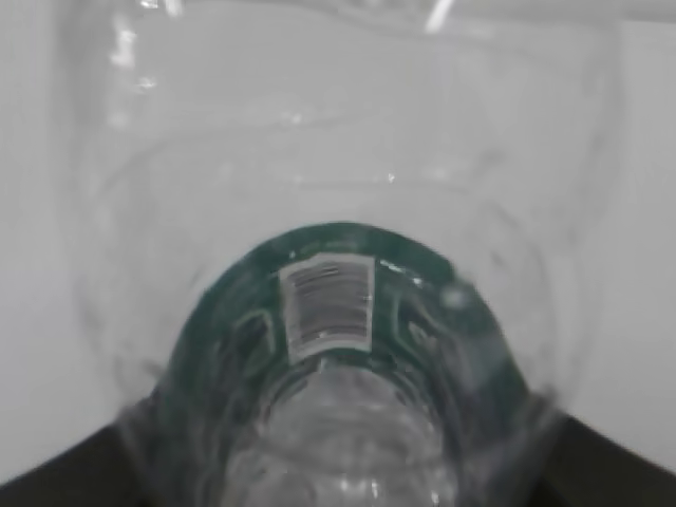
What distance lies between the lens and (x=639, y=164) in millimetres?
242

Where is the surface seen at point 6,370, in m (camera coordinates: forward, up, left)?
(0.170, -0.044, 0.108)

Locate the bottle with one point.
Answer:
(338, 318)

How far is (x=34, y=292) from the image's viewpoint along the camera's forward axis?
19.5 cm

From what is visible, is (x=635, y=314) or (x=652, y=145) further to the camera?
(x=652, y=145)

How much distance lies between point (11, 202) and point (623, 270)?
0.258 m

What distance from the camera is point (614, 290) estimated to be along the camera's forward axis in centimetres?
18.7

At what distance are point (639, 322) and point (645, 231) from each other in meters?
0.050

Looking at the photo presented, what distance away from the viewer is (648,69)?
310 mm

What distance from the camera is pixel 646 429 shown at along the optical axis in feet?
0.488

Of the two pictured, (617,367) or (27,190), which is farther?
(27,190)

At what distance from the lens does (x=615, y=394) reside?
0.157 meters

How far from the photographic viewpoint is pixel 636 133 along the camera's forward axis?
10.29 inches

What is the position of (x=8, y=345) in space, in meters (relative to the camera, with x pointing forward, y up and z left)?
(0.177, -0.038, 0.112)

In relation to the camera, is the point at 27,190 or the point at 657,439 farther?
the point at 27,190

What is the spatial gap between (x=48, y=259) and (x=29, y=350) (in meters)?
0.045

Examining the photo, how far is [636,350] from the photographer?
0.552 ft

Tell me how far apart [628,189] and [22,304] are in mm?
249
